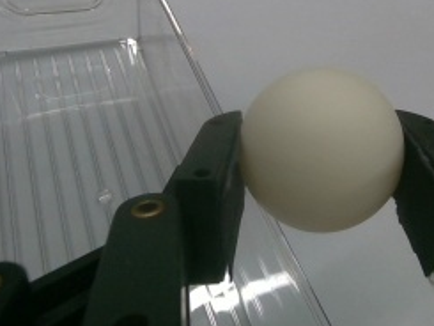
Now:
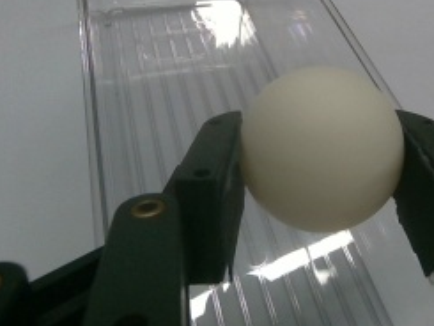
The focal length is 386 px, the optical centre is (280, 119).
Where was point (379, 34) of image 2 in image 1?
[271, 66]
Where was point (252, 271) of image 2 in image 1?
hidden
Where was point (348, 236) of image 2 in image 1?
hidden
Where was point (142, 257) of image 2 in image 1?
on the gripper
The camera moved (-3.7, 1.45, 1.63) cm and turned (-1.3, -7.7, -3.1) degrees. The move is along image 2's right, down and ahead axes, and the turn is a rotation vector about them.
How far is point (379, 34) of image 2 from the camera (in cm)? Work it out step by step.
Match in image 1: (271, 66)
Lens distortion: small
Without the rotation = (271, 66) rotated by (1.3, 7.7, 3.1) degrees = (326, 58)
Shift in x = 326 - 379 = -53 px
Pixels from centre = 326 - 280 = 46 px
Depth = (focal length · move right - pixels from centre · move ahead) / shift = (386 · (-3.7) - 46 · 1.63) / (-53) = (-1428.2 - 74.98) / (-53) = -1503.18 / (-53) = 28.4 cm
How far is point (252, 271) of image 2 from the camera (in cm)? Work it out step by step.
Match in image 1: hidden, so can't triangulate
Depth by eye ≈ 16.4 cm
